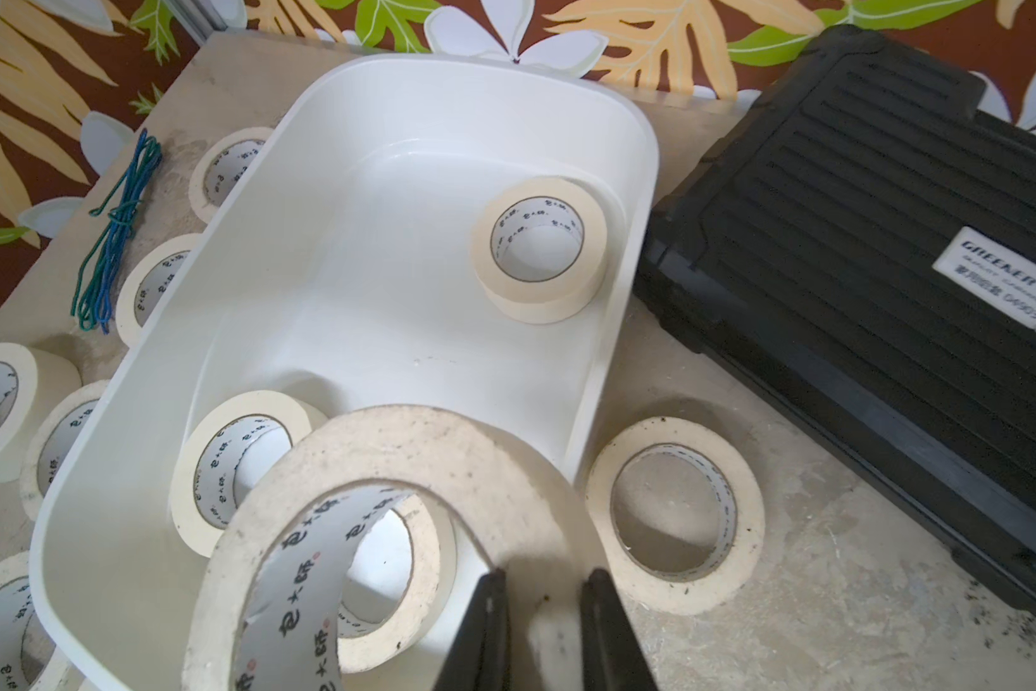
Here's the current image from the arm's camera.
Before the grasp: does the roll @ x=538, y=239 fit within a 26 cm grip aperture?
yep
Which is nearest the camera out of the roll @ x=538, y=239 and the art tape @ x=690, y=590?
the art tape
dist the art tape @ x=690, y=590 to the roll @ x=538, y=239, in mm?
about 289 mm
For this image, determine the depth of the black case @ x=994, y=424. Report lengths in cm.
about 23.7 cm
